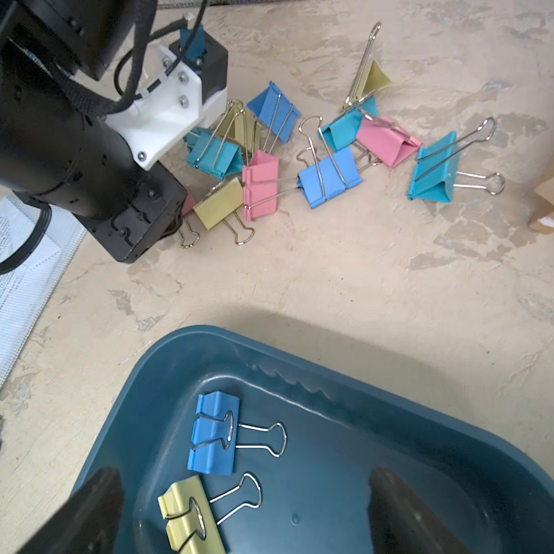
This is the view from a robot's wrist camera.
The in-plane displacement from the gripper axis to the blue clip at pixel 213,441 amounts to 22 mm left and 100 mm down.
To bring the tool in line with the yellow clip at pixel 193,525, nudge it left.
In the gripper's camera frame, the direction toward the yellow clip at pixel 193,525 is down.
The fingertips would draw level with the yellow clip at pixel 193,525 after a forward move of 70 mm.
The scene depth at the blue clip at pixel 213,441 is 234 mm.
